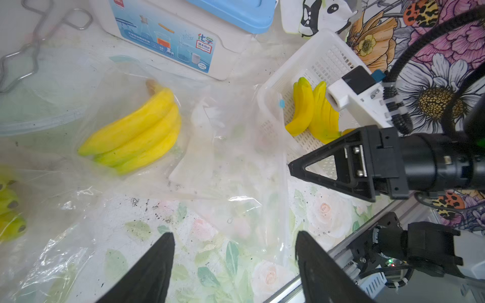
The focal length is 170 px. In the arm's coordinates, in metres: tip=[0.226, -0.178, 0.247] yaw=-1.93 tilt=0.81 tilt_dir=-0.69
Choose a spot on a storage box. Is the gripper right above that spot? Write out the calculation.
Storage box: at (230, 52)
Going straight down, the gripper lands at: (195, 213)
Error right in the image: about 0.040 m
Error up in the image: about 0.276 m
Image right, in the arm's axes = (cos(yaw), sin(yaw)) = (cos(-1.93), sin(-1.93)) = (-0.352, -0.936)
Image up, in the arm's axes = (-sin(yaw), cos(yaw)) = (0.936, -0.352)
Move = error right * image right + error up * image up = 0.040 * (-0.352, -0.936) + 0.276 * (0.936, -0.352) = (0.244, -0.135) m
New position = tip + move = (0.226, -0.178) + (0.244, -0.135) = (0.470, -0.313) m
Length of the move = sqrt(0.244^2 + (-0.135)^2) = 0.279 m
Lined up (within 0.02 m)? 0.279 >= 0.02, so no
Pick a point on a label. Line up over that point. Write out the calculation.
Label: at (162, 39)
Going straight down, the gripper lands at: (195, 213)
Error right in the image: about -0.086 m
Error up in the image: about 0.301 m
Image right, in the arm's axes = (cos(yaw), sin(yaw)) = (cos(-1.93), sin(-1.93)) = (-0.352, -0.936)
Image up, in the arm's axes = (-sin(yaw), cos(yaw)) = (0.936, -0.352)
Move = error right * image right + error up * image up = -0.086 * (-0.352, -0.936) + 0.301 * (0.936, -0.352) = (0.312, -0.025) m
New position = tip + move = (0.226, -0.178) + (0.312, -0.025) = (0.538, -0.203) m
Length of the move = sqrt(0.312^2 + (-0.025)^2) = 0.313 m
Lined up already (within 0.02 m)? 0.313 >= 0.02, so no
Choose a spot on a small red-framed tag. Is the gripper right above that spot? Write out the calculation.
Small red-framed tag: at (204, 48)
Going straight down, the gripper lands at: (195, 213)
Error right in the image: about -0.009 m, after correcting for the viewing angle (in raw pixels, the point is right of the landing spot)
Error up in the image: about 0.284 m
Image right, in the arm's axes = (cos(yaw), sin(yaw)) = (cos(-1.93), sin(-1.93)) = (-0.352, -0.936)
Image up, in the arm's axes = (-sin(yaw), cos(yaw)) = (0.936, -0.352)
Move = error right * image right + error up * image up = -0.009 * (-0.352, -0.936) + 0.284 * (0.936, -0.352) = (0.269, -0.092) m
New position = tip + move = (0.226, -0.178) + (0.269, -0.092) = (0.495, -0.270) m
Length of the move = sqrt(0.269^2 + (-0.092)^2) = 0.284 m
Lined up (within 0.02 m)? 0.284 >= 0.02, so no
